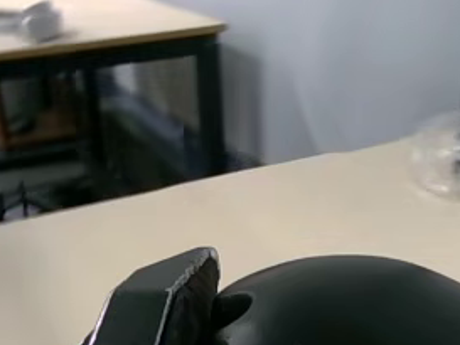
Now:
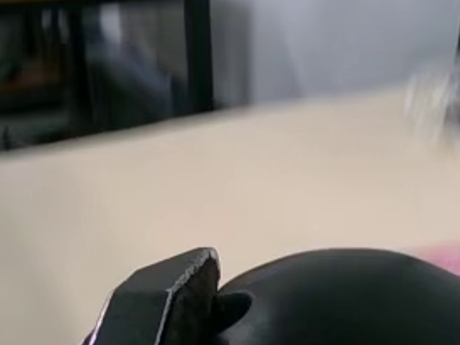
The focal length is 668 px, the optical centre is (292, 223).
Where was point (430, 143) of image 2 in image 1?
[439, 198]
